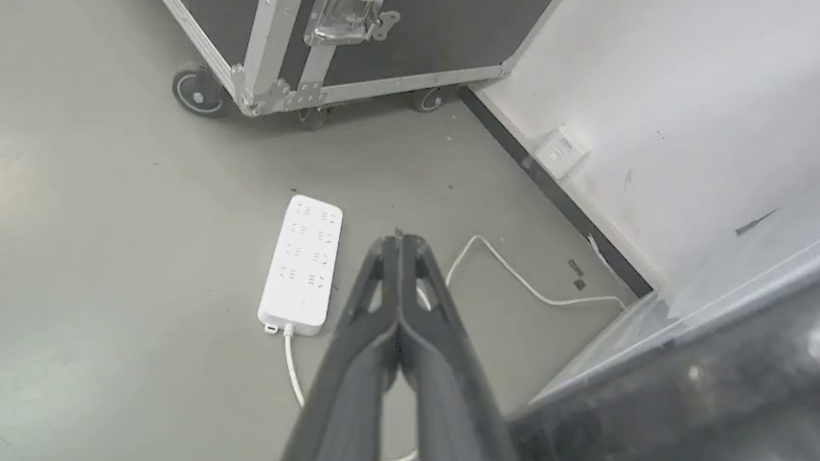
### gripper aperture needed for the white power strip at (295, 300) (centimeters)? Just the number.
9.9

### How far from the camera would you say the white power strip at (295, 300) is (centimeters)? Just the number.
70.5

